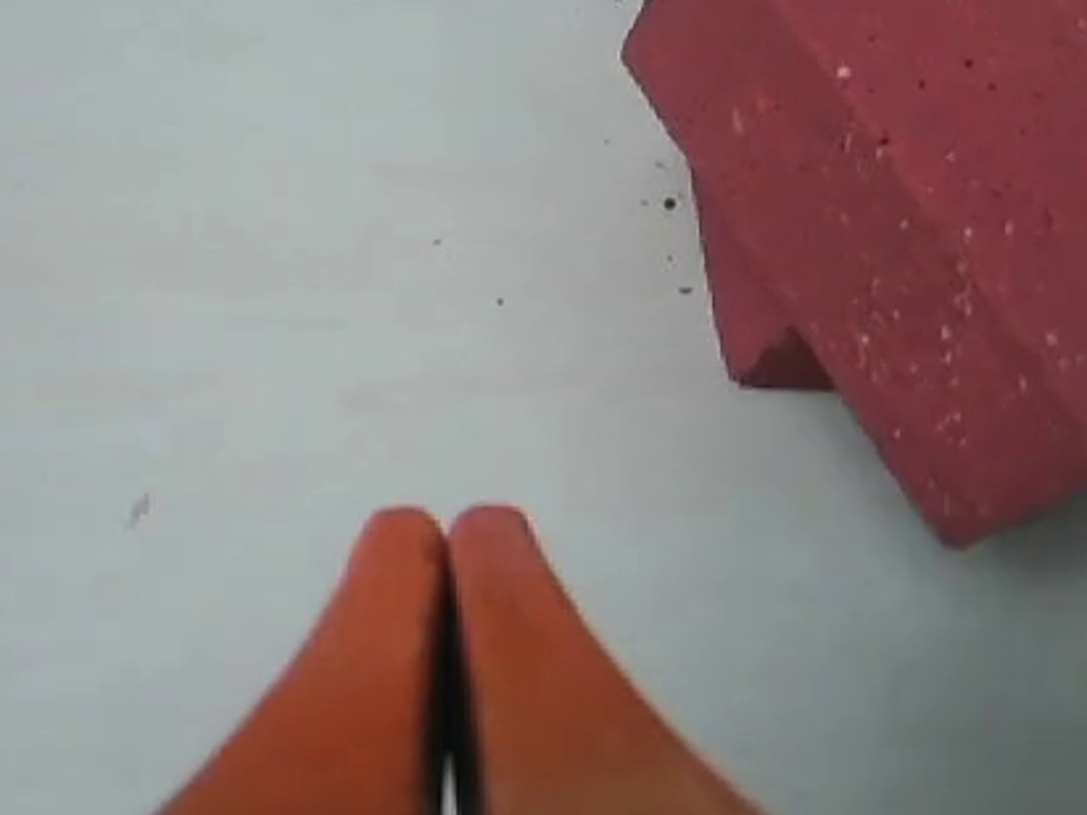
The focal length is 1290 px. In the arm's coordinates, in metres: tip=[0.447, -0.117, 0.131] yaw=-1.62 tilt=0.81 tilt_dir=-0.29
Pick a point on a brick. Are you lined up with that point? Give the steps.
Brick: pixel (977, 114)
Spot straight below the gripper: (254, 738)
Gap right in the image ~ 0.102 m
Gap up in the image ~ 0.092 m
Image right, in the arm's axes = (cos(yaw), sin(yaw)) = (cos(-1.62), sin(-1.62)) = (-0.049, -0.999)
Image up, in the arm's axes = (-sin(yaw), cos(yaw)) = (0.999, -0.049)
Move = gap right * image right + gap up * image up = 0.102 * (-0.049, -0.999) + 0.092 * (0.999, -0.049) = (0.087, -0.106) m
Target = tip + move = (0.447, -0.117) + (0.087, -0.106) = (0.534, -0.223) m
Length of the move = sqrt(0.087**2 + (-0.106)**2) = 0.137 m
Lined up (within 0.02 m)? 0.137 >= 0.02, so no
